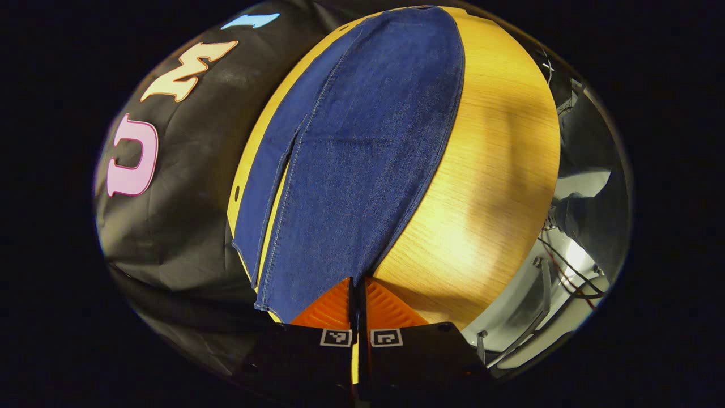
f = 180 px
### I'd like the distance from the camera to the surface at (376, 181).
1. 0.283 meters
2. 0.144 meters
2. 0.144 meters

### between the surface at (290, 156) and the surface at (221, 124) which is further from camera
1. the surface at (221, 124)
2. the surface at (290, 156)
1. the surface at (221, 124)

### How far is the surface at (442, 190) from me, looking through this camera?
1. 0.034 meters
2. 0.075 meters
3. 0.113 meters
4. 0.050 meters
3. 0.113 meters

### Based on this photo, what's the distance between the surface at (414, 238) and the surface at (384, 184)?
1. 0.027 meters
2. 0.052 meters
2. 0.052 meters

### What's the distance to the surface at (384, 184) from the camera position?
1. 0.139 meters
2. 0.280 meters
1. 0.139 meters

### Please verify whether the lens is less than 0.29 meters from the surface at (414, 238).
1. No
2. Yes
2. Yes

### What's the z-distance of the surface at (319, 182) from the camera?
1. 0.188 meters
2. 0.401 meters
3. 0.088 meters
1. 0.188 meters

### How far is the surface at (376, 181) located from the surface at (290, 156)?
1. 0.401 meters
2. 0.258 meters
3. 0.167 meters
3. 0.167 meters

